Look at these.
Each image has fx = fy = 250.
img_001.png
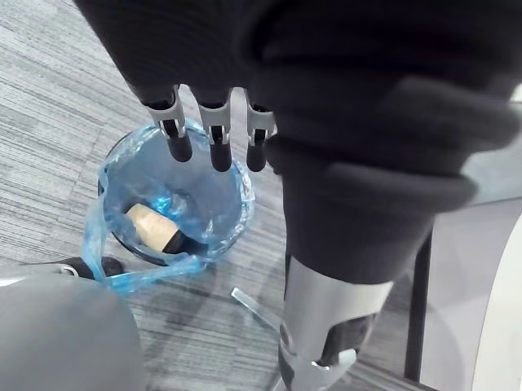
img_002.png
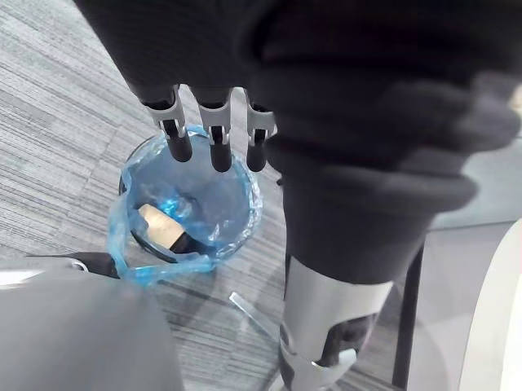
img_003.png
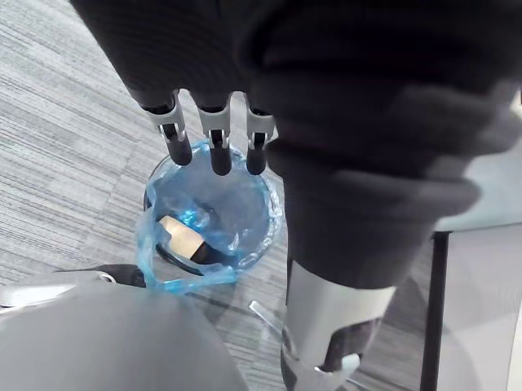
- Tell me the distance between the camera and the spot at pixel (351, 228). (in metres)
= 0.060
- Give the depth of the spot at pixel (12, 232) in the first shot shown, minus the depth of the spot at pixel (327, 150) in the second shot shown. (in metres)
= 0.400
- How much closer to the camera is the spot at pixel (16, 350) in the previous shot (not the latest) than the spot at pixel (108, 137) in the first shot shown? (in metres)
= 0.420
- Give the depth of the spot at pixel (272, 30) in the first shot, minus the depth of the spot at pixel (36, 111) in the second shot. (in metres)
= -0.441
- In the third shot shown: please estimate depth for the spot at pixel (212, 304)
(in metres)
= 0.577
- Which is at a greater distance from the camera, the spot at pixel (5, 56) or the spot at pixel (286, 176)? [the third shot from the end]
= spot at pixel (5, 56)
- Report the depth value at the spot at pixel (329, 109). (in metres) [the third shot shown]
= 0.053
